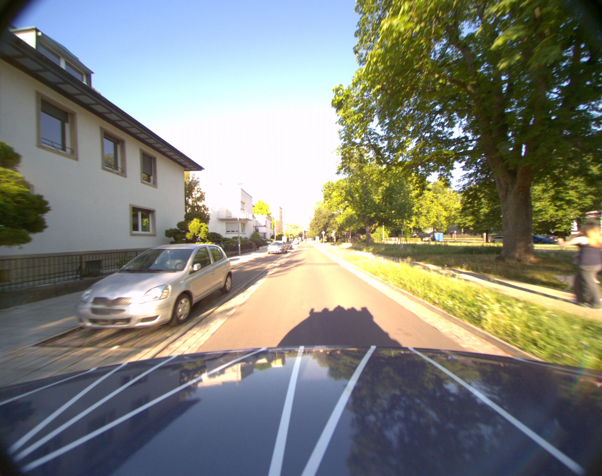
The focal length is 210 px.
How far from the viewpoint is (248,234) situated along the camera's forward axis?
3605cm

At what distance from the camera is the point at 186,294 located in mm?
4182

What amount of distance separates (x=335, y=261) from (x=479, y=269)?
9.02 m

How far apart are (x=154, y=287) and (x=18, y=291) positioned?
17.5ft

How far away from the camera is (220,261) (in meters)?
6.07

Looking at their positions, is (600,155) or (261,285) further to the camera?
(600,155)

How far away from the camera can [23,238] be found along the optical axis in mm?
5095

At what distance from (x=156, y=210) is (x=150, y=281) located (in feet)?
39.3

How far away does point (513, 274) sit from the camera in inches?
299

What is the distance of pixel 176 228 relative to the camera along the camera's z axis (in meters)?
14.0

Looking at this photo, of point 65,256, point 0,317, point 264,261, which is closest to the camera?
point 0,317

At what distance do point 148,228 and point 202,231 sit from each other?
3.13 metres

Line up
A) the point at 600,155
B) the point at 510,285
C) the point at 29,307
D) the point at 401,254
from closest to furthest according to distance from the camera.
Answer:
the point at 29,307
the point at 510,285
the point at 600,155
the point at 401,254

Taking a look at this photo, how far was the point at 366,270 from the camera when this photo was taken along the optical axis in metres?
10.7

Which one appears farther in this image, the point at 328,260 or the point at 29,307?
the point at 328,260

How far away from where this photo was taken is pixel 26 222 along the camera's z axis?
5102 mm

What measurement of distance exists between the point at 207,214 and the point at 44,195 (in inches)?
730

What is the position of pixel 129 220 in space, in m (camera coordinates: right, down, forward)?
(-9.48, -1.10, 11.61)

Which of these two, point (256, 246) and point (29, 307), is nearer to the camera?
point (29, 307)

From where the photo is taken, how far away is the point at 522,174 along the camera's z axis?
751 cm

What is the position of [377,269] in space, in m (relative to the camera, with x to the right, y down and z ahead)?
(3.70, 1.40, 10.37)

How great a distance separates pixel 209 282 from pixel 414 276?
22.3 feet

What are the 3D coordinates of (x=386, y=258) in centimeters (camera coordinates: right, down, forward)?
(635, 139, 1594)
